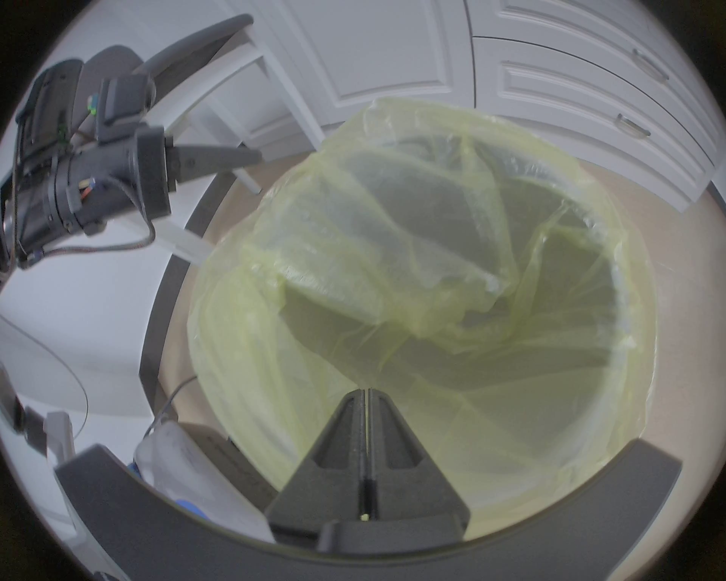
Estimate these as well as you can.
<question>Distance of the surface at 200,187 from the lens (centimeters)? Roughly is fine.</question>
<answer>64 centimeters</answer>
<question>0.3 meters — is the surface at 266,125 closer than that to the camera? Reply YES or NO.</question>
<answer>NO</answer>
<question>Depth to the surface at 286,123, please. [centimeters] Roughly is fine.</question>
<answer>49 centimeters</answer>
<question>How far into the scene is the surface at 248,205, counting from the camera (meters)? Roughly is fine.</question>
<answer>0.63 meters</answer>
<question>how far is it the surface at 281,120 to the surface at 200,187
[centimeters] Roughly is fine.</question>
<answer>48 centimeters</answer>
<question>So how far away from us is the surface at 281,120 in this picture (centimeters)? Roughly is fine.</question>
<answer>48 centimeters</answer>
